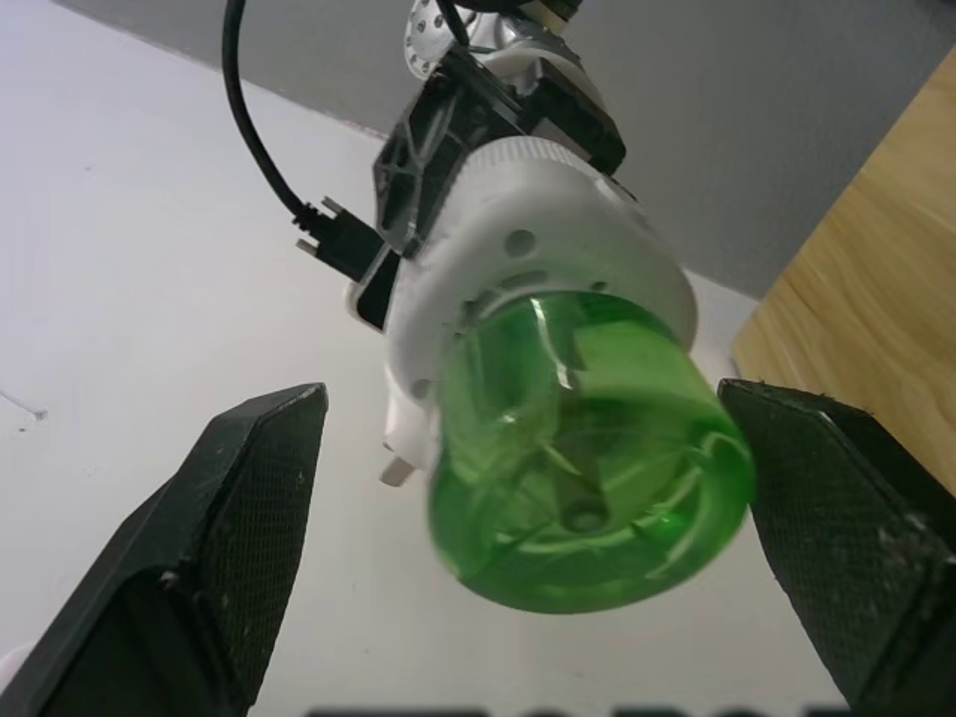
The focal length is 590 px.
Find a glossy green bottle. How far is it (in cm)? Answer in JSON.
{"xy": [622, 496], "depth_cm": 8.0}
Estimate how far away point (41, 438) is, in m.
0.273
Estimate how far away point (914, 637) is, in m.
0.062
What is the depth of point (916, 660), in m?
0.062
